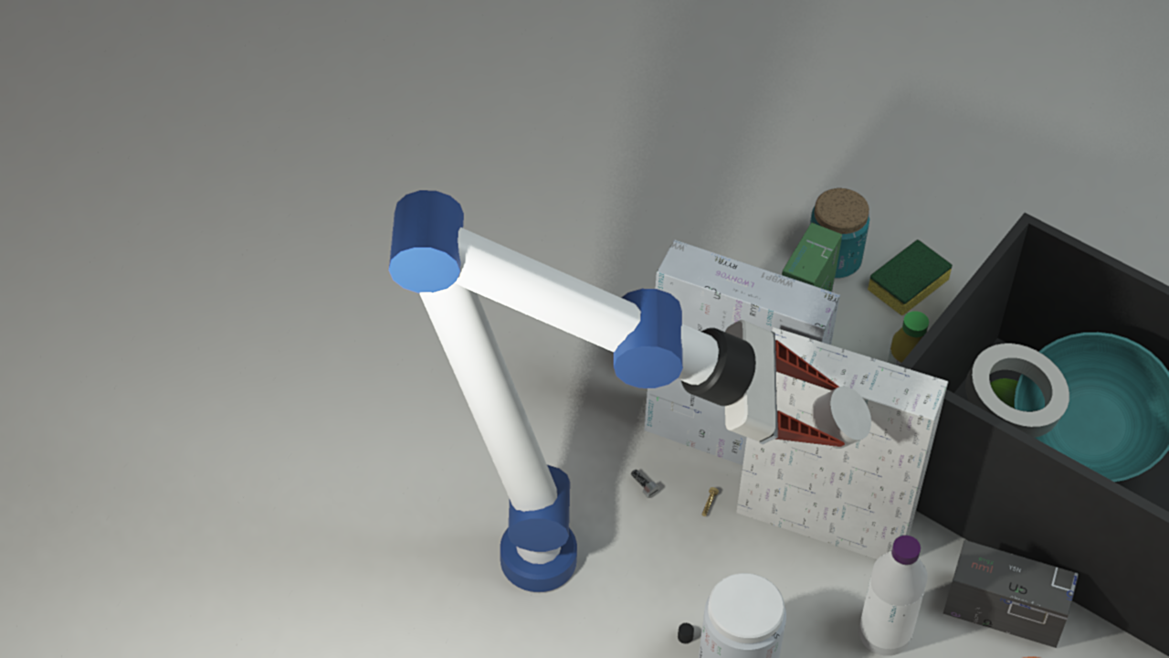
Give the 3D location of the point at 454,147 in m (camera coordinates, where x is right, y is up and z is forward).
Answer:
(-0.175, 0.244, 2.960)

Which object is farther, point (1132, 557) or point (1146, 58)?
point (1146, 58)

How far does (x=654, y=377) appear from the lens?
85.25 inches

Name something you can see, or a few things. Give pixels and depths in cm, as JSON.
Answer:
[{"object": "cylinder", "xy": [842, 415], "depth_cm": 230.1}, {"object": "sponge", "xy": [910, 277], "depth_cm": 279.6}]

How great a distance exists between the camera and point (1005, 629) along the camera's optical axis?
2497mm

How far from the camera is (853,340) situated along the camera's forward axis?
2.767 meters

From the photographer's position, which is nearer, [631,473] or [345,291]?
[631,473]

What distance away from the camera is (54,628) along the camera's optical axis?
2.476 m

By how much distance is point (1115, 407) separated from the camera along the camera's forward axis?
8.480 ft

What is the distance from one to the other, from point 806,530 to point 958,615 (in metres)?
0.200

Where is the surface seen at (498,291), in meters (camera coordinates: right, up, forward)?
(-0.083, 0.036, 2.116)

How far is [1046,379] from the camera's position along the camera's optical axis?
2.526m

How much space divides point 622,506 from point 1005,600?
0.458 meters

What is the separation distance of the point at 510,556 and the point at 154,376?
0.523 meters

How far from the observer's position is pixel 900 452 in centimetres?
239.7

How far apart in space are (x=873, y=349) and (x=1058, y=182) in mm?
399

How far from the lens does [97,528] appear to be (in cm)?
256.1
